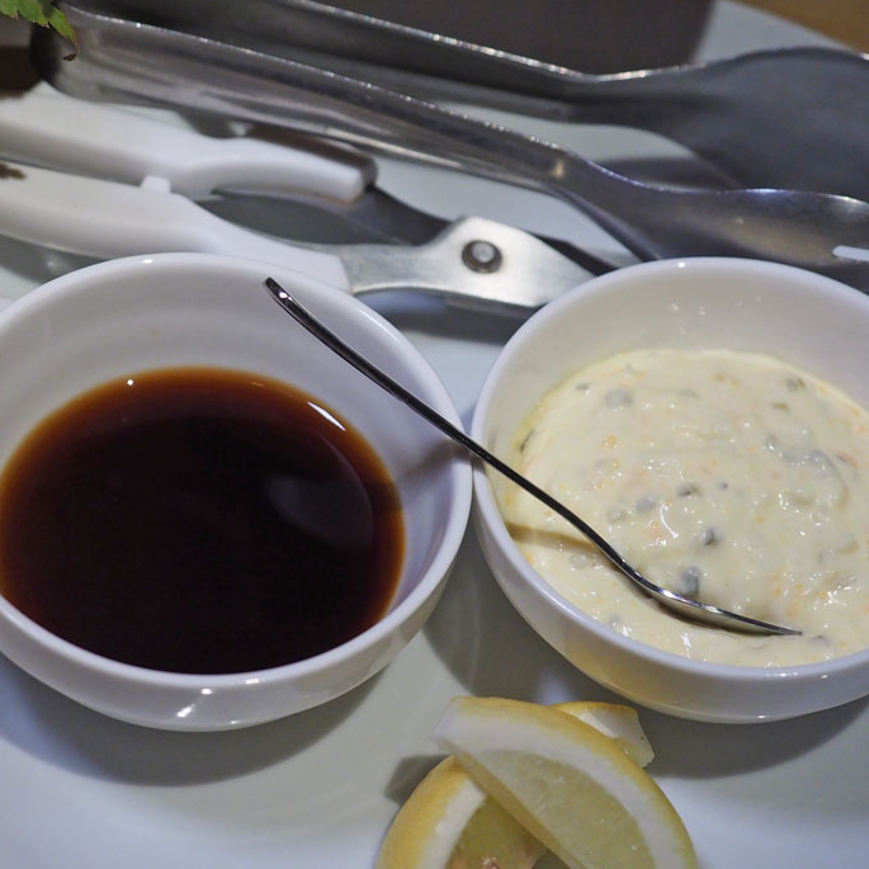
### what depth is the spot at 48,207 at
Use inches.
Roughly 14.7 inches from the viewpoint.

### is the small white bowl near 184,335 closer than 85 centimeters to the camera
Yes

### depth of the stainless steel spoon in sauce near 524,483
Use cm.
Close to 33.7 centimeters.

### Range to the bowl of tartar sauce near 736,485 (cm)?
It's roughly 35.0 centimeters from the lens.

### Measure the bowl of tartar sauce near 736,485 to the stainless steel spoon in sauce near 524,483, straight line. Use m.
Around 0.040 meters, point to point.

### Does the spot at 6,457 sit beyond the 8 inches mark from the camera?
Yes

